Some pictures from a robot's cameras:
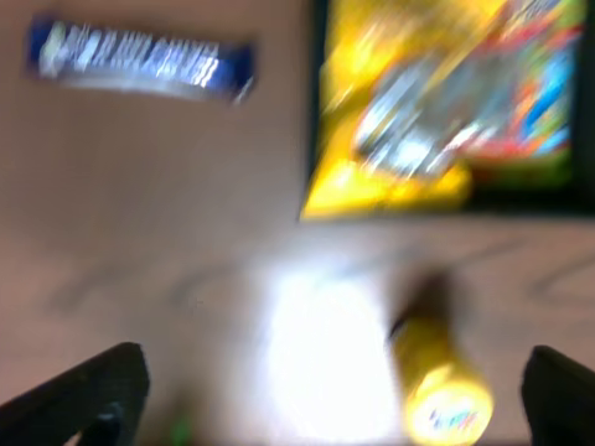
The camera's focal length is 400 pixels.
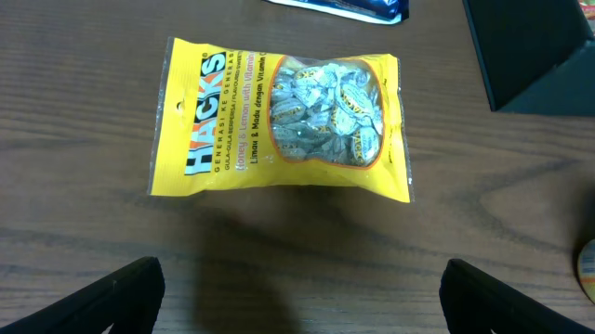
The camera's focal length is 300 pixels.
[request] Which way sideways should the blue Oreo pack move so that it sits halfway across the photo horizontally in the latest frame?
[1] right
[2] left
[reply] [2]
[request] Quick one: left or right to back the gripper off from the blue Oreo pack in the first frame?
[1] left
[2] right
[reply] [2]
